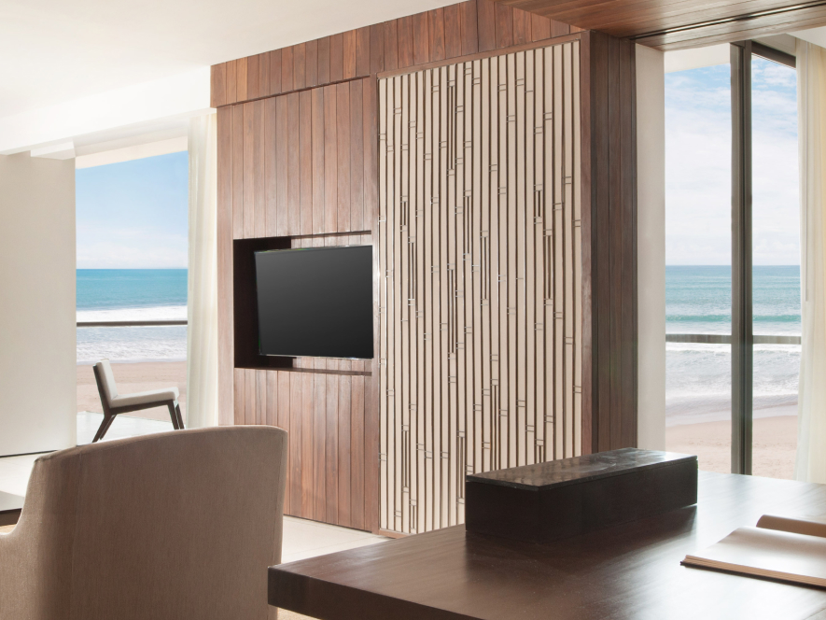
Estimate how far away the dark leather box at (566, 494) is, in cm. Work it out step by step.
Edges: (465, 514), (697, 475)
True span: about 38.8 cm
Span in pixels = sqrt((697 - 465)^2 + (514 - 475)^2) = 235 px
Focal length: about 1090 px
Distance from the camera = focal length * true span / span in pixels = 1090 * 38.8 / 235 = 180.0 cm
